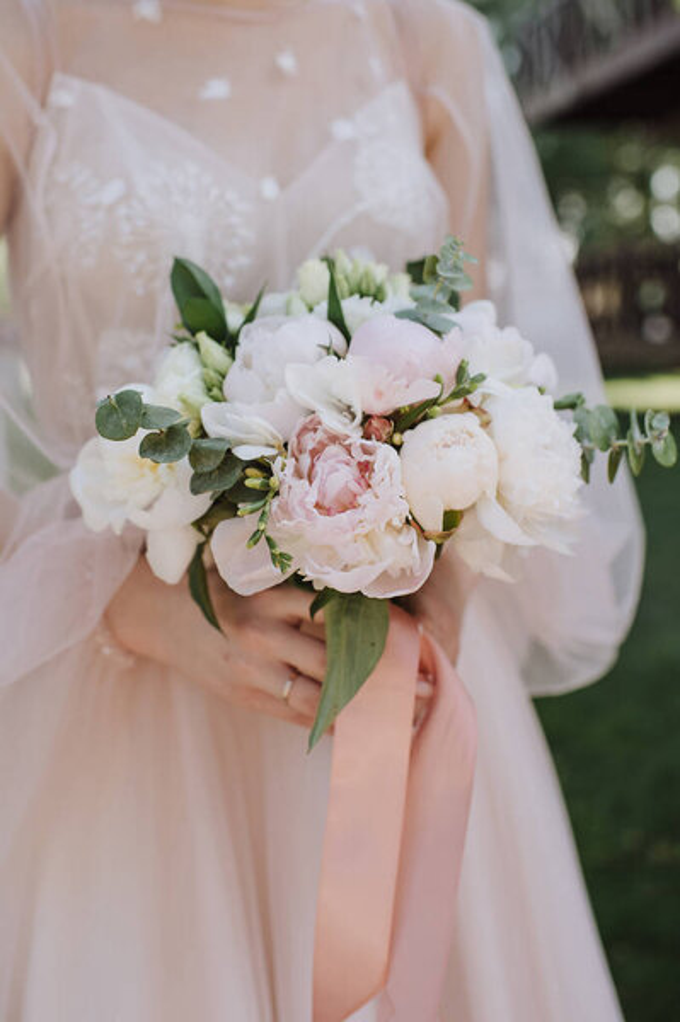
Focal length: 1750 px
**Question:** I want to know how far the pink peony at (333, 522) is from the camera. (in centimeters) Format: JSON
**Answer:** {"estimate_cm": 118.6}

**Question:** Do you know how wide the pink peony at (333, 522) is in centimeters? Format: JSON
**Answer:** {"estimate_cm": 13.5}

